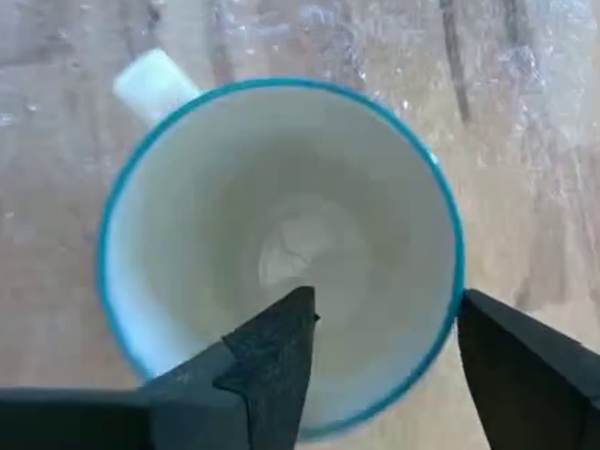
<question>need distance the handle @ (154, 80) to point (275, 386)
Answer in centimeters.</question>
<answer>19.3 centimeters</answer>
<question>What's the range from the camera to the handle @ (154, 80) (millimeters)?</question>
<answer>224 millimeters</answer>
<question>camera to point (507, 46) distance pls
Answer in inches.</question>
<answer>8.4 inches</answer>
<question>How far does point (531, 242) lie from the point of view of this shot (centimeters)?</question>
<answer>20.3 centimeters</answer>
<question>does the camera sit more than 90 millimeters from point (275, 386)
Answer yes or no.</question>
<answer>no</answer>
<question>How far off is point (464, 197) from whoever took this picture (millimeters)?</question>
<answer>208 millimeters</answer>
